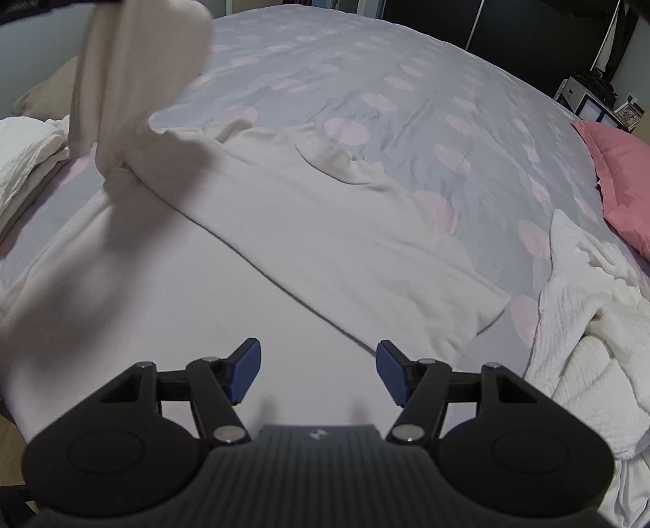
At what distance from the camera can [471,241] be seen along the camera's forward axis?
1.114 feet

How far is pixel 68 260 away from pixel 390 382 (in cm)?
34.4

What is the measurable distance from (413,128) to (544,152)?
0.388m

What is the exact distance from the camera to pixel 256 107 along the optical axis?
435mm

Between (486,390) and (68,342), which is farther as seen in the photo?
(68,342)

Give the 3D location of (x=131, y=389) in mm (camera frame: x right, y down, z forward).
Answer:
(-57, 35, 74)

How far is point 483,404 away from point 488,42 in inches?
95.24

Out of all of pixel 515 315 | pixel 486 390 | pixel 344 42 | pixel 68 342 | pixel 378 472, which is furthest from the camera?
pixel 344 42

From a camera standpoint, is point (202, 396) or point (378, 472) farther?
point (202, 396)

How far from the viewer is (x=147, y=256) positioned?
0.268m

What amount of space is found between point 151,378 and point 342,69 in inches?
27.69

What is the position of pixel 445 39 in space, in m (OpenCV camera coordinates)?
(0.911, -1.697, 1.581)

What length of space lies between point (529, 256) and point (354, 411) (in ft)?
1.029

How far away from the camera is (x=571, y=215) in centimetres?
42.2

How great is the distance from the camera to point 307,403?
0.739 feet

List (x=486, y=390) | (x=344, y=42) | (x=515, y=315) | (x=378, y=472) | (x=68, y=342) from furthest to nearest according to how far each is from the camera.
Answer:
(x=344, y=42) → (x=515, y=315) → (x=68, y=342) → (x=486, y=390) → (x=378, y=472)

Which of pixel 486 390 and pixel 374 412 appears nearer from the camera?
pixel 486 390

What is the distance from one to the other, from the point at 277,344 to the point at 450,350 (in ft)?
0.512

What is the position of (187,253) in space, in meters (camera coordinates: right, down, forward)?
(-0.128, -0.019, 0.276)

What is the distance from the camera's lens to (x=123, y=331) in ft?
0.750

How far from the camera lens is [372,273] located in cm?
29.5

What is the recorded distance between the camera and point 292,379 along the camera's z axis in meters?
0.234

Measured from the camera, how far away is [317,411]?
0.222 m
